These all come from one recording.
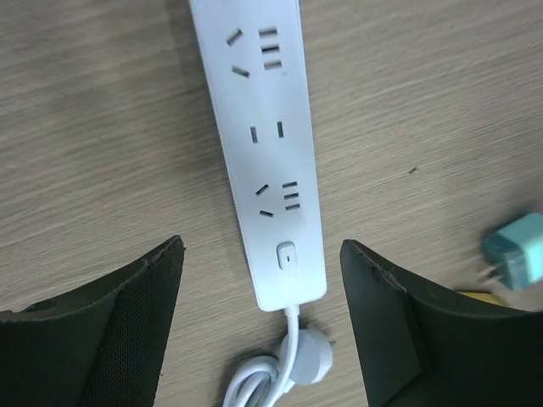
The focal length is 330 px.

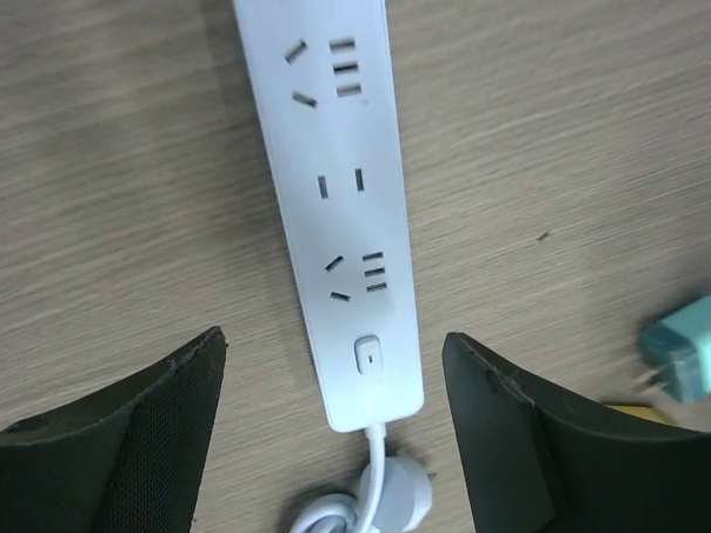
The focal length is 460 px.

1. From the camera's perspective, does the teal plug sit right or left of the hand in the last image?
right
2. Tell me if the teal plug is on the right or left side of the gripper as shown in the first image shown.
right
